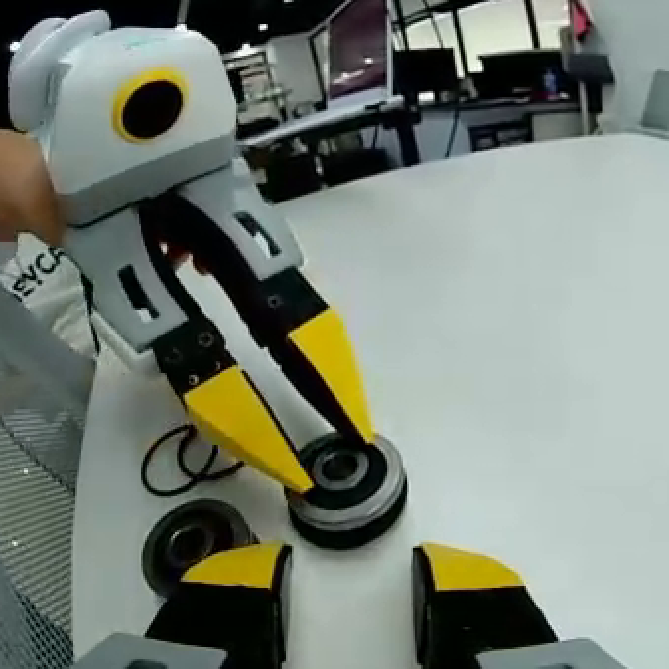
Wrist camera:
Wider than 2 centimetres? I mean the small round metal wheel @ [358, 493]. Yes
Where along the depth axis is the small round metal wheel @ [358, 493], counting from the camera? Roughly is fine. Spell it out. Thirteen centimetres
